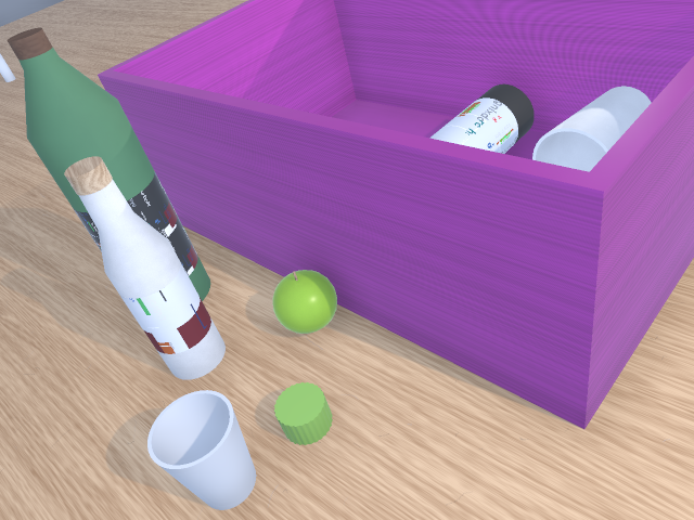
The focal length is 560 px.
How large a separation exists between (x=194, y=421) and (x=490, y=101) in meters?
0.509

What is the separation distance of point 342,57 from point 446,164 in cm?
62.9

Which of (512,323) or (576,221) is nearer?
(576,221)

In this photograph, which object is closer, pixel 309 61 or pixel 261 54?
pixel 261 54

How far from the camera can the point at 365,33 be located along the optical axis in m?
0.862

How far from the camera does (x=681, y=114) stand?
0.347m

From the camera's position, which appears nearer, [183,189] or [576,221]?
[576,221]

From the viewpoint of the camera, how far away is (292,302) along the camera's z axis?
53.1 centimetres

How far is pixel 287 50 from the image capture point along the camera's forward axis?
834 mm

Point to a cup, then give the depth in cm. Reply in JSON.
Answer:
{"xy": [194, 439], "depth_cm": 44.9}

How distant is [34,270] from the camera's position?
0.783 m

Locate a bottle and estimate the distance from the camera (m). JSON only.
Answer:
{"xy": [149, 275], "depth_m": 0.474}

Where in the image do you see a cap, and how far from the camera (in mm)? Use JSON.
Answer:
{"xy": [304, 413], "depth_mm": 460}

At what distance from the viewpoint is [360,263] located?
0.506m

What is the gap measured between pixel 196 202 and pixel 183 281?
0.209 m

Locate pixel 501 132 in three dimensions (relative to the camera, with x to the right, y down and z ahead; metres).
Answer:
(0.187, -0.155, 0.676)

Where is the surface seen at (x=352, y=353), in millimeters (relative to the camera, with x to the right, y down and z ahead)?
(6, 90, 535)

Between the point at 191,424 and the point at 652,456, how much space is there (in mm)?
345

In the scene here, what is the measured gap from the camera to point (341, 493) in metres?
0.430

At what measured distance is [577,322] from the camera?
359 millimetres
